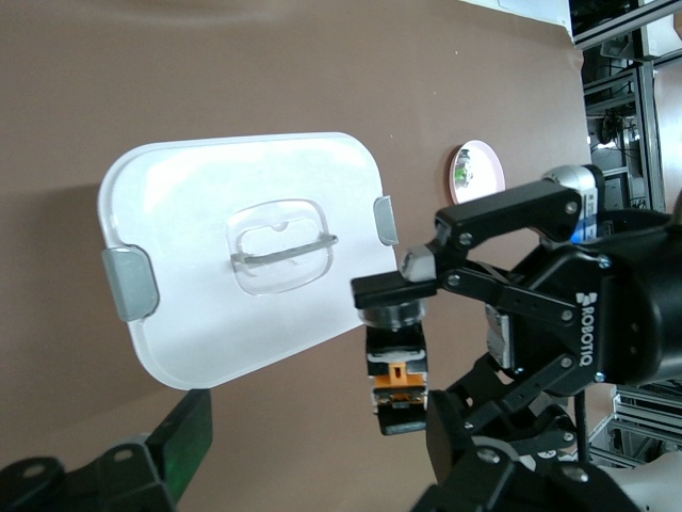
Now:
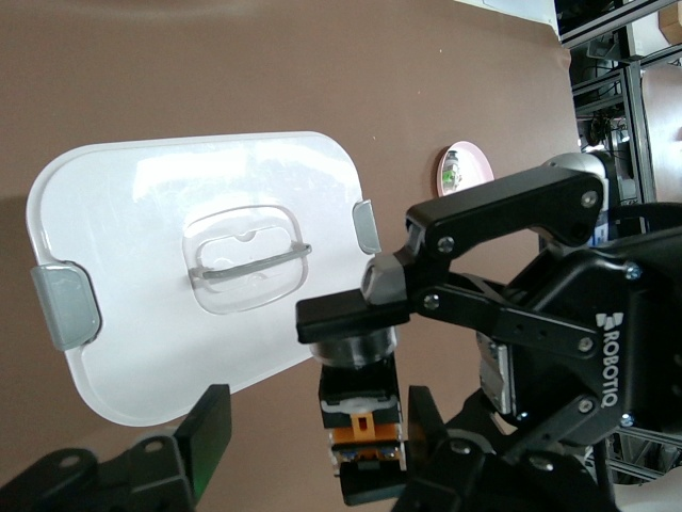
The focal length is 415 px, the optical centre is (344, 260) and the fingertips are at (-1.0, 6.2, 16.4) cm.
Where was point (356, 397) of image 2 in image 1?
[395, 350]
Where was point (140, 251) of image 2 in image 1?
[191, 237]
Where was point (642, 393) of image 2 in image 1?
[610, 355]
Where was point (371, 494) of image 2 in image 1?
[402, 427]
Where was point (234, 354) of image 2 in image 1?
[270, 330]
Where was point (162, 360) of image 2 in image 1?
[209, 333]
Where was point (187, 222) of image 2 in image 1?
[230, 213]
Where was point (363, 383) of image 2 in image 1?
[400, 341]
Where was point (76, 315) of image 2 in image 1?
[138, 291]
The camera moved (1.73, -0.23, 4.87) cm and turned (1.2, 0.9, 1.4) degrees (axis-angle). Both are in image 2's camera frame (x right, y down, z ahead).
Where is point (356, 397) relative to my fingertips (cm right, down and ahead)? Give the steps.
In image 1: (395, 350)
Lens distortion: small
Corrected for the turn = (395, 350) rotated by (-1.2, -0.9, -1.4) degrees = (391, 358)
Shift in y = 358 - 397 = -39 px
Pixels from centre = 358 - 260 = 98 px
Depth = (focal length × move down - pixels from centre × move ahead) / shift = (415 × (-0.23) - 98 × 4.87) / (-39) = (-95.45 - 477.26) / (-39) = -572.71 / (-39) = 14.7 cm
Right of the camera = (x - centre x) × depth / focal length = (356 - 344) × 14.7 / 415 = 0.4 cm
Down from the camera = (y - centre y) × depth / focal length = (397 - 260) × 14.7 / 415 = 4.9 cm
Offset = (right, down, depth) - fingertips = (0.4, 4.9, 14.7) - (-1.0, 6.2, 16.4) = (1.4, -1.3, -1.7) cm
Between the fingers? maybe
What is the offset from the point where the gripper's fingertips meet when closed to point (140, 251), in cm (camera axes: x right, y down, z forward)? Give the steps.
In image 1: (191, 237)
Lens distortion: small
Corrected for the turn = (191, 237) rotated by (-1.2, -0.9, -1.4) degrees = (183, 249)
Shift in x = 183 - 140 = 43 px
Pixels from centre = 183 - 344 = -161 px
Depth = (focal length × move right - pixels from centre × move ahead) / shift = (415 × 1.73 - (-161) × 4.87) / 43 = (717.95 - (-784.07)) / 43 = 1502.02 / 43 = 34.9 cm
Right of the camera ≈ -17.3 cm
Down from the camera ≈ -0.8 cm
Offset = (right, down, depth) - fingertips = (-17.3, -0.8, 34.9) - (-1.0, 6.2, 16.4) = (-16.3, -7.0, 18.5) cm
Between the fingers? no
